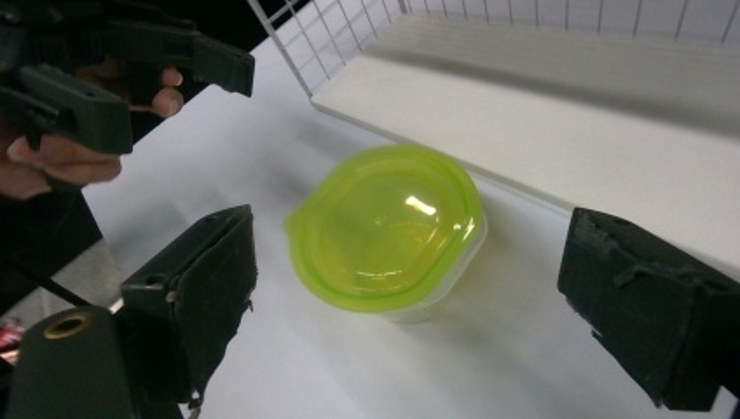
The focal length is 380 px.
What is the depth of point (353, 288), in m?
0.188
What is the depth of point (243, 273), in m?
0.084
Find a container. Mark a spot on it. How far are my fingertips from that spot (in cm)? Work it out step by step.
Where the fingertips would meet: at (399, 231), depth ≈ 11.2 cm
Container: at (384, 229), depth ≈ 21.5 cm
Forward = object depth − fingertip depth = 21.5 − 11.2 = 10.3 cm
Right of the fingertips ≈ 0.0 cm
Down from the fingertips ≈ 0.5 cm
Distance = √(forward² + right² + down²) = √(10.3² + 0.0² + 0.5²) = 10.3 cm
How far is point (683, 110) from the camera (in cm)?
22.9
